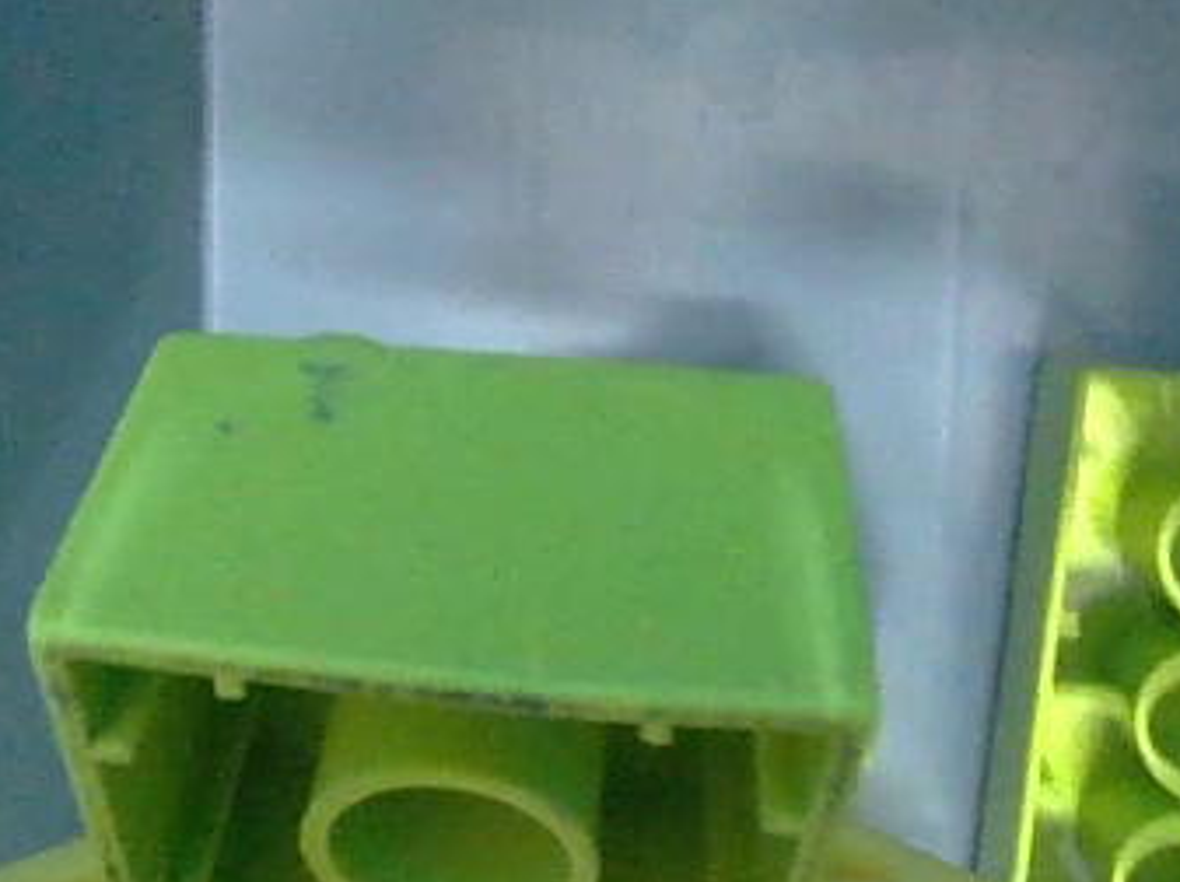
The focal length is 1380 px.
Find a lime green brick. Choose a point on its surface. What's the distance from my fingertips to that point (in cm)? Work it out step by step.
Where the fingertips would meet: at (463, 879), depth: about 9.3 cm
Lime green brick: at (456, 663), depth: about 4.9 cm
Ahead = object depth - fingertip depth = 4.9 - 9.3 = -4.4 cm
Right of the fingertips: about -0.1 cm
Down from the fingertips: about -2.4 cm
Straight-line distance = sqrt(ahead^2 + right^2 + down^2) = sqrt((-4.4)^2 + (-0.1)^2 + (-2.4)^2) = 5.0 cm
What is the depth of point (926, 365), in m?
0.15
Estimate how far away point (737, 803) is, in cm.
6.1
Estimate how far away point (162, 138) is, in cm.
15.7
